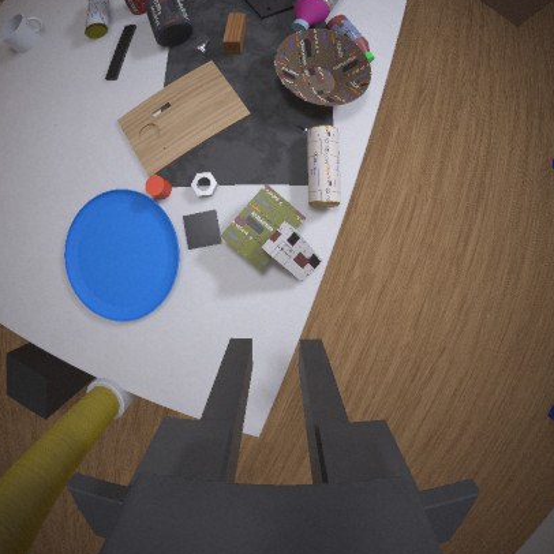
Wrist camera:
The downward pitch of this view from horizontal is 83 degrees.
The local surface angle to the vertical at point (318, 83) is 90 degrees.
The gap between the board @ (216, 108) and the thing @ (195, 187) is 4.9 centimeters.
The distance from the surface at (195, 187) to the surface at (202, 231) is 7.5 centimeters.
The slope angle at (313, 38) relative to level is 50 degrees.
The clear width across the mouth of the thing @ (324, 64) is 16.3 centimeters.
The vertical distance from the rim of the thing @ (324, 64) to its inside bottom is 6.0 centimeters.
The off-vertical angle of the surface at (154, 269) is 90 degrees.
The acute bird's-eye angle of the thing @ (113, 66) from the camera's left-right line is 81 degrees.
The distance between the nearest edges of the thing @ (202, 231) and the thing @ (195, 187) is 2.3 centimeters.
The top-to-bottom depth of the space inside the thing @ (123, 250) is 1.3 centimeters.
